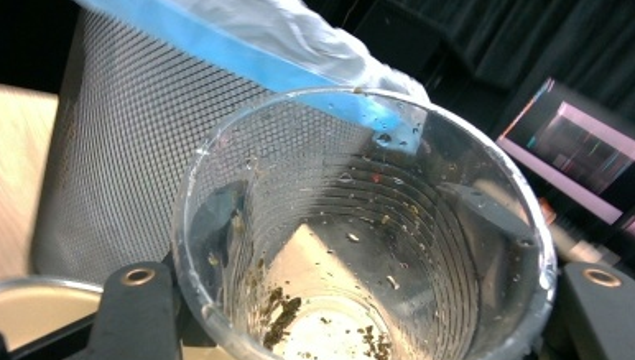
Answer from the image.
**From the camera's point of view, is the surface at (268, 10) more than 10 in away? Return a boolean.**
False

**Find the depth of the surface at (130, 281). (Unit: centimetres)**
6.5 cm

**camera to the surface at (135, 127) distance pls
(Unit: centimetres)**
19.8 cm

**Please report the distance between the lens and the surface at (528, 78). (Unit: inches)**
67.9 in

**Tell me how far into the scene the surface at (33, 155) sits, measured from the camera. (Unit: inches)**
15.0 in

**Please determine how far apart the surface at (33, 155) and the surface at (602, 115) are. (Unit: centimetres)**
198.8 cm

